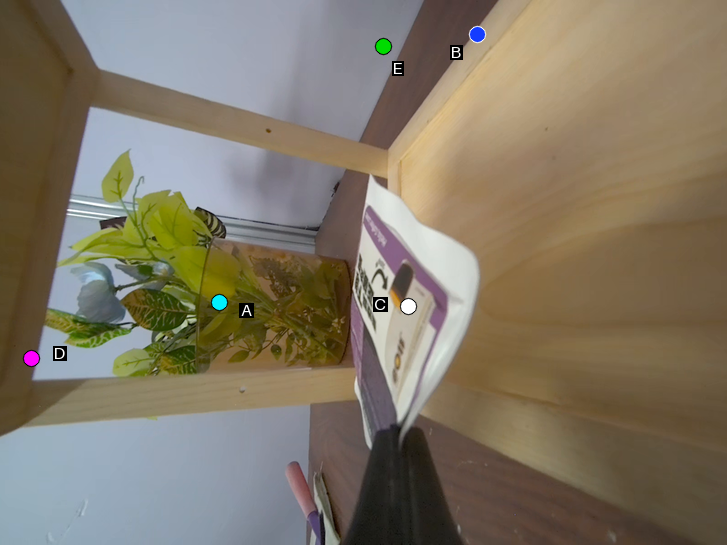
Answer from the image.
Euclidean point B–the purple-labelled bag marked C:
14.5 centimetres
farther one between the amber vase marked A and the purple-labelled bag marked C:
the amber vase
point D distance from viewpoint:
14.9 centimetres
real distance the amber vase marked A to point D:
19.6 centimetres
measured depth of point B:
15.1 centimetres
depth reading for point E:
35.9 centimetres
